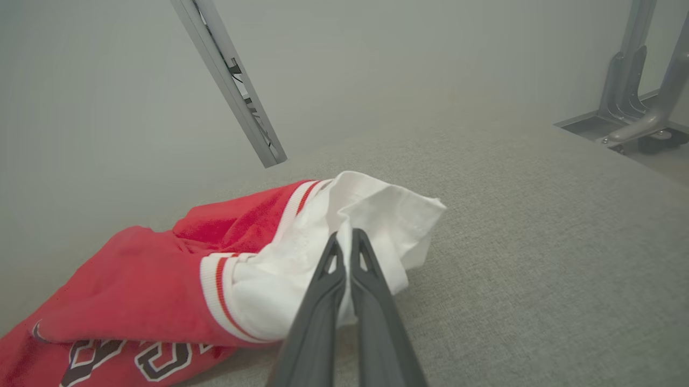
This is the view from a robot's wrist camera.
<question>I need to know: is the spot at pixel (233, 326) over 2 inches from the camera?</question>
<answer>Yes.</answer>
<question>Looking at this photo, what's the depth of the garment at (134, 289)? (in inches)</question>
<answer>I'd estimate 5 inches.</answer>
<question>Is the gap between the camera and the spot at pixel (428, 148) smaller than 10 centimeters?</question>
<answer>No.</answer>
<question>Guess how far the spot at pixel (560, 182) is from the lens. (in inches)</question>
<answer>9 inches.</answer>
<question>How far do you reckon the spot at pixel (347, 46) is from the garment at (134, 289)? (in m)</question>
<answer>Approximately 0.61 meters.</answer>
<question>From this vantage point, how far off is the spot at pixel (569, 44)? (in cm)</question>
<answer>Roughly 67 centimeters.</answer>
